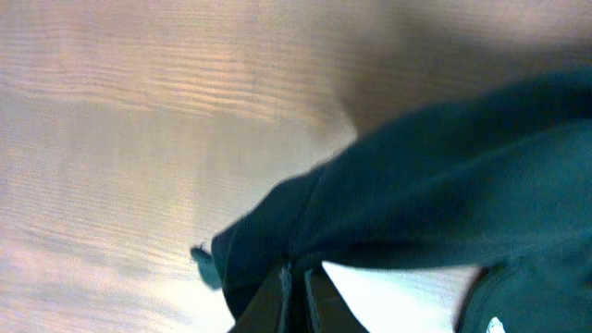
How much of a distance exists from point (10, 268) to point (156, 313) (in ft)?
0.708

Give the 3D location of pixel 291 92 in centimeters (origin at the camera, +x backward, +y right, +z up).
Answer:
(-33.1, -0.7, 8.3)

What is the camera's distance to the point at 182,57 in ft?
1.168

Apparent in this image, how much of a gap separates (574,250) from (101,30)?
56.6 centimetres

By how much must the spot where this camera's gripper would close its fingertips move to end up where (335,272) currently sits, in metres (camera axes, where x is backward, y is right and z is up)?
(-0.223, 0.040, -0.078)

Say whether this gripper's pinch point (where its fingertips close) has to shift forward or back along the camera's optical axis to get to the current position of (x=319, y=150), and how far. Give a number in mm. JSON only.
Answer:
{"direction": "forward", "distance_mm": 229}

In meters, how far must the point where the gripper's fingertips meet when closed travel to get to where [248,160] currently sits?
0.252

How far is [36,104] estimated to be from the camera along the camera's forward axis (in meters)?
0.390

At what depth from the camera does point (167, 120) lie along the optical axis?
0.356 meters

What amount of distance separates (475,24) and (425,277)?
0.859ft

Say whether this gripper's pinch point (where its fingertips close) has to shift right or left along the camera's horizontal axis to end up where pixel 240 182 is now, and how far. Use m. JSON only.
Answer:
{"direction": "left", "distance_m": 0.064}

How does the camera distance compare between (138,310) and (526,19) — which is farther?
(138,310)

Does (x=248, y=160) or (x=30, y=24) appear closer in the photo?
(x=248, y=160)

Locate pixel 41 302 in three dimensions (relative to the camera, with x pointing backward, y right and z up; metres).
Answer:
(-0.380, -0.328, -0.174)

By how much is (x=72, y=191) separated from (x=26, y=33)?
0.223m

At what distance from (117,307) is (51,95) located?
284mm

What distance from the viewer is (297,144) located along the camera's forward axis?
0.329 meters

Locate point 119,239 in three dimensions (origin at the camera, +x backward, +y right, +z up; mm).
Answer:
(-363, -217, -88)

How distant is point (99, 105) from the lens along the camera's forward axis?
374 millimetres

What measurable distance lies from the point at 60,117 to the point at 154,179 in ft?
0.524

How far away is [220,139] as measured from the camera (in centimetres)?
34.4

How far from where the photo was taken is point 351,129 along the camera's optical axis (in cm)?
31.9

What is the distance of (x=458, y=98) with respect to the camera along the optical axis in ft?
0.990

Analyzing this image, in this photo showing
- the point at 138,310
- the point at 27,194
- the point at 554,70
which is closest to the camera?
the point at 554,70

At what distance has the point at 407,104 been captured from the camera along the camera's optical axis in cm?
31.0

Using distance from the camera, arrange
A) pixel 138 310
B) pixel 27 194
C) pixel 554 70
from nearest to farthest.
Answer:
pixel 554 70
pixel 138 310
pixel 27 194

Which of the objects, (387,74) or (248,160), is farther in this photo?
(248,160)
